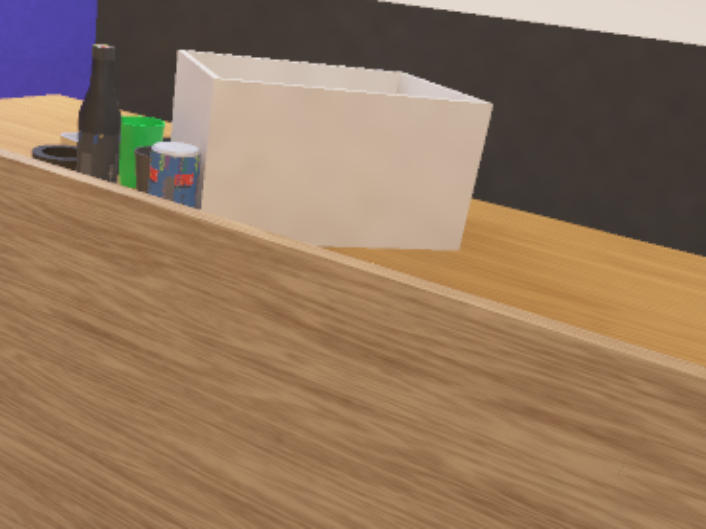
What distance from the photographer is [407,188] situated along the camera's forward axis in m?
1.074

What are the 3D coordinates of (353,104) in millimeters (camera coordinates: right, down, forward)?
(0, -214, 996)

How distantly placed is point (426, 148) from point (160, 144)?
1.215 ft

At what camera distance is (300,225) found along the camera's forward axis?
1035mm

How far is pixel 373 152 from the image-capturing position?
3.388 feet

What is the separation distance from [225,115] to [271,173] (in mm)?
101

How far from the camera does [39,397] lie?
793mm

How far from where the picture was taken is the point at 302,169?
100.4 centimetres

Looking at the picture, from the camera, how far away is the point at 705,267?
4.186ft

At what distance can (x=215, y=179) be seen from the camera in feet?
3.164

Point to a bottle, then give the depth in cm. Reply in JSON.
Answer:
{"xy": [100, 121], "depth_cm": 98.4}

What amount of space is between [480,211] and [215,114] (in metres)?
0.613

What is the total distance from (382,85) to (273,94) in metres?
0.405

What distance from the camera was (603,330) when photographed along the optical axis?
943mm

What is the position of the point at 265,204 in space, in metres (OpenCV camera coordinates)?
(-0.119, -0.083, 1.004)
